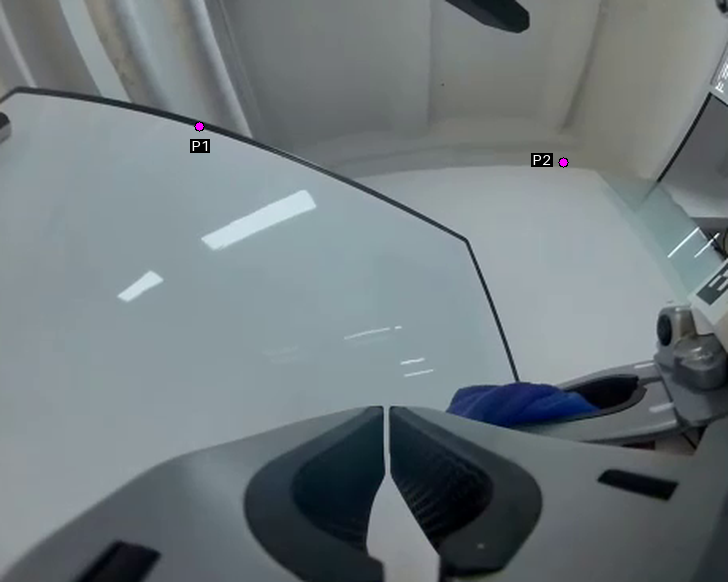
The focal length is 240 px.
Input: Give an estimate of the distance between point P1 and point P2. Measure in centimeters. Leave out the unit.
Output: 231.0
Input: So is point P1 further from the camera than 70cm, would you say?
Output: No.
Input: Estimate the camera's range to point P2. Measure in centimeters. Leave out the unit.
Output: 140.9
